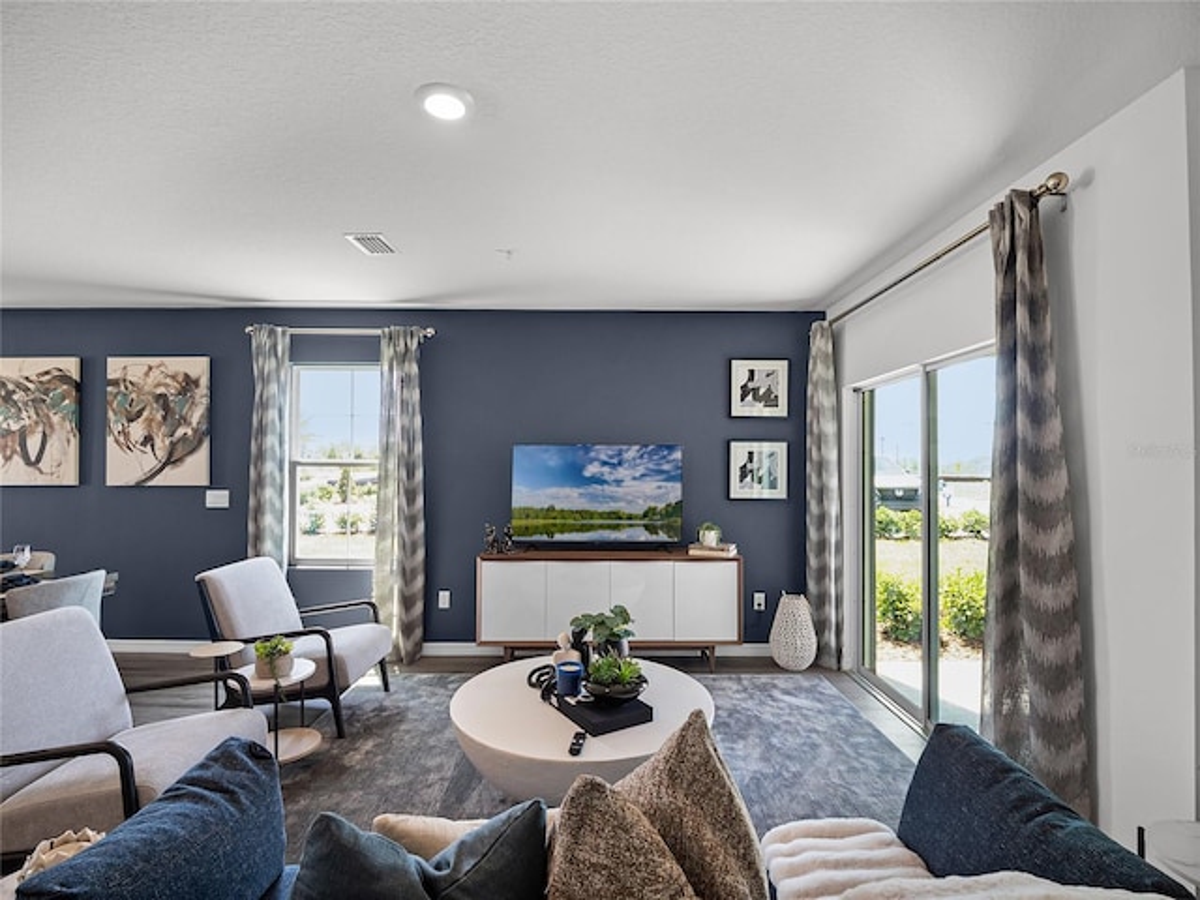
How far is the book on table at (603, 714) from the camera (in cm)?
217.3
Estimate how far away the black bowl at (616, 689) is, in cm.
220.9
